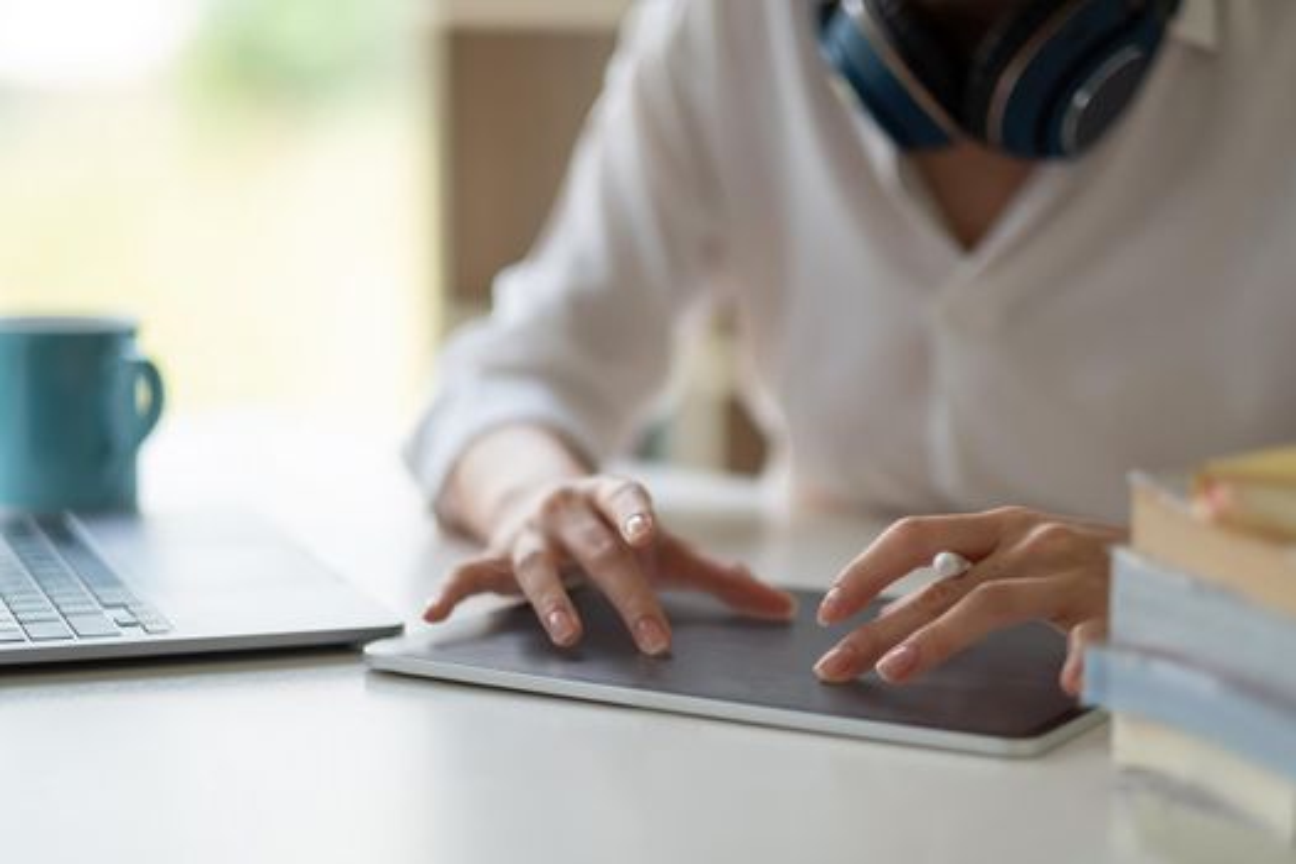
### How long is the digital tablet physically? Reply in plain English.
The maximum extent of the digital tablet is roughly 27.0 cm.

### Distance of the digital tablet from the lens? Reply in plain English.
The camera sees the digital tablet at a depth of 117.2 cm.

